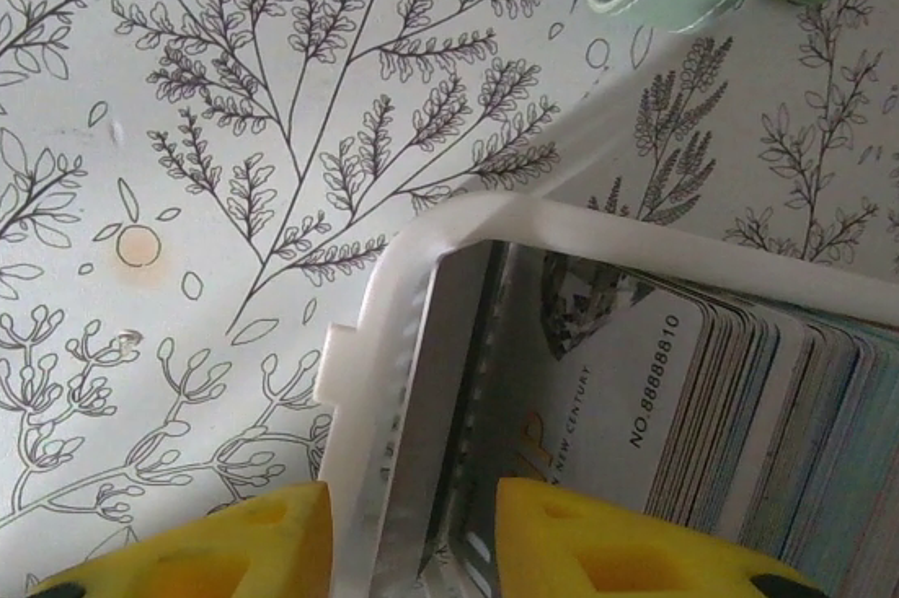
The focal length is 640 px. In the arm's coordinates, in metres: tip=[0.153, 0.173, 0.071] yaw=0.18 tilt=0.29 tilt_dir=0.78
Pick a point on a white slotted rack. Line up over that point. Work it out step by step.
White slotted rack: at (400, 305)
Where the gripper would land: (388, 446)
Offset right in the picture ≈ 0.003 m
Offset up in the picture ≈ 0.026 m
Picture right, in the arm's axes = (cos(yaw), sin(yaw)) = (cos(0.18), sin(0.18)) = (0.984, 0.179)
Picture up, in the arm's axes = (-sin(yaw), cos(yaw)) = (-0.179, 0.984)
Move = offset right × picture right + offset up × picture up = 0.003 × (0.984, 0.179) + 0.026 × (-0.179, 0.984) = (-0.002, 0.026) m
Goal = tip + move = (0.153, 0.173) + (-0.002, 0.026) = (0.151, 0.199) m
Distance to move = √((-0.002)² + 0.026²) = 0.026 m
Lined up before moving (within 0.02 m)? 0.026 ≥ 0.02, so no
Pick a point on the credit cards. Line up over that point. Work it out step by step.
Credit cards: at (762, 400)
Where the gripper would land: (388, 446)
Offset right in the picture ≈ 0.062 m
Offset up in the picture ≈ 0.008 m
Picture right, in the arm's axes = (cos(yaw), sin(yaw)) = (cos(0.18), sin(0.18)) = (0.984, 0.179)
Picture up, in the arm's axes = (-sin(yaw), cos(yaw)) = (-0.179, 0.984)
Move = offset right × picture right + offset up × picture up = 0.062 × (0.984, 0.179) + 0.008 × (-0.179, 0.984) = (0.060, 0.019) m
Goal = tip + move = (0.153, 0.173) + (0.060, 0.019) = (0.213, 0.192) m
Distance to move = √(0.060² + 0.019²) = 0.063 m
Lined up before moving (within 0.02 m)? 0.063 ≥ 0.02, so no
